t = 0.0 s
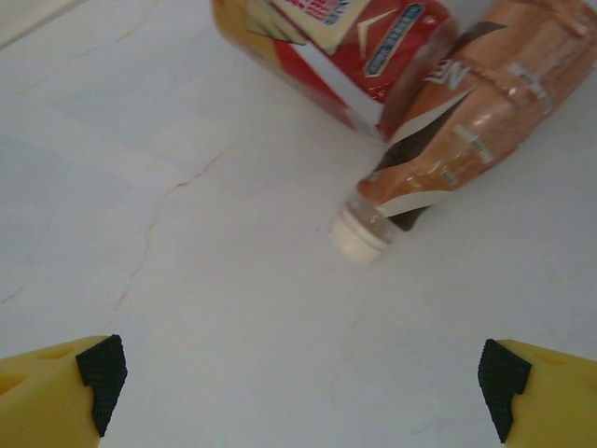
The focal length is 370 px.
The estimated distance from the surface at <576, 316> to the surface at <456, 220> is 7 cm.
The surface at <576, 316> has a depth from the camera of 17 cm.
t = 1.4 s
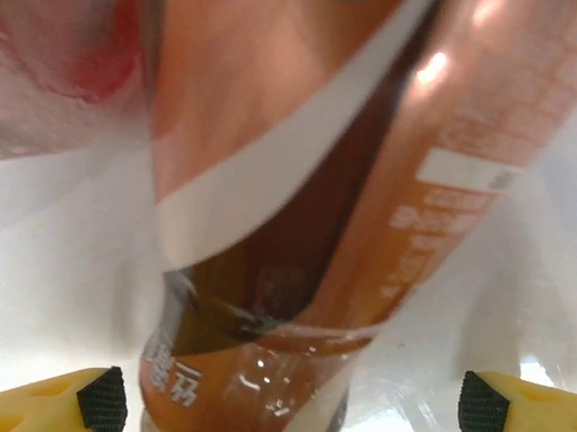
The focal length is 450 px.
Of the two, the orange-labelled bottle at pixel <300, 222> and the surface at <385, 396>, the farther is the surface at <385, 396>.
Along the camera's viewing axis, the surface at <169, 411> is 7 cm out.
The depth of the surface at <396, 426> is 10 cm.
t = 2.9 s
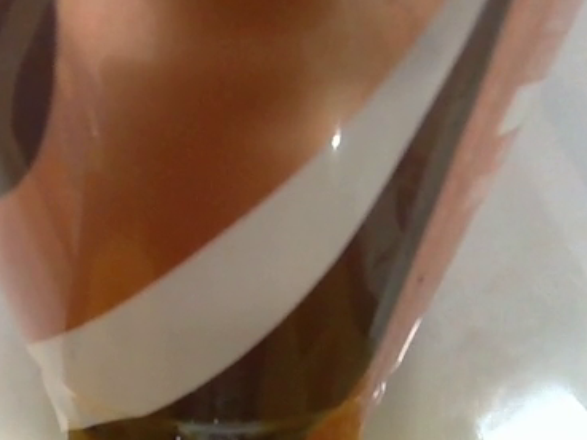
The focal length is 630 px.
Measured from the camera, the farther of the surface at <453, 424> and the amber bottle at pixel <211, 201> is the surface at <453, 424>.
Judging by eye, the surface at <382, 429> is 9 cm from the camera.
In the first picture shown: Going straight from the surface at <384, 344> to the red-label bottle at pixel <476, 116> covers 13 cm.
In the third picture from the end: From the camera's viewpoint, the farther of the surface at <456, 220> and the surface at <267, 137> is the surface at <267, 137>.
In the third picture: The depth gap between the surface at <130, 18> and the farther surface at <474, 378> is 4 cm.
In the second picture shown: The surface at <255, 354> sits 7 cm from the camera.
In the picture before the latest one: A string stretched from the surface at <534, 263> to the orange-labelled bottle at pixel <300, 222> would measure 6 cm.
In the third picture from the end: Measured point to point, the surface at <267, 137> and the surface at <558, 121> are 17 cm apart.
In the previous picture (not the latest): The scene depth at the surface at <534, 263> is 9 cm.
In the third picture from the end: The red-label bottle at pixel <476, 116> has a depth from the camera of 16 cm.
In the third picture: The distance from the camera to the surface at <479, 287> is 9 cm.
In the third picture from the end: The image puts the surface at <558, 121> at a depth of 19 cm.
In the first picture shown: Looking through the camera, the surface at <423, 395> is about 19 cm away.
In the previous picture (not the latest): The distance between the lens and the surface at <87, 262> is 10 cm.
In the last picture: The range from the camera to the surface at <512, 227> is 9 cm.
